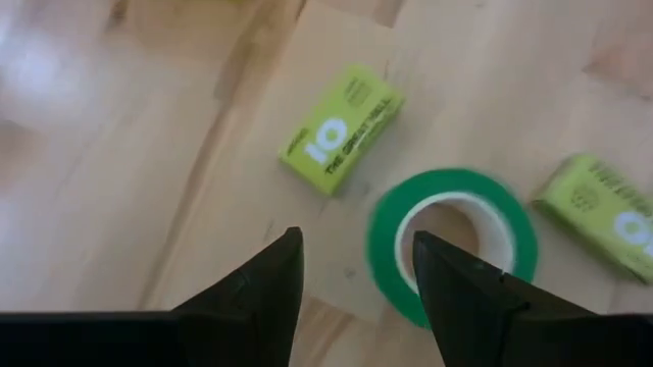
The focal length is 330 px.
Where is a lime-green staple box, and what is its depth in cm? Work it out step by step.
Position in the image: (361, 102)
Edges: (303, 176), (379, 79)
Span in pixels = √((379 − 303)² + (176 − 79)²) = 123 px
Real span ≈ 5.4 cm
Depth = focal length × real span ÷ span in pixels = 330 × 5.4 ÷ 123 = 14.5 cm
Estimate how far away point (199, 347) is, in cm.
4.0
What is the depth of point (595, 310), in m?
0.146
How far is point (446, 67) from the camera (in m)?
0.161
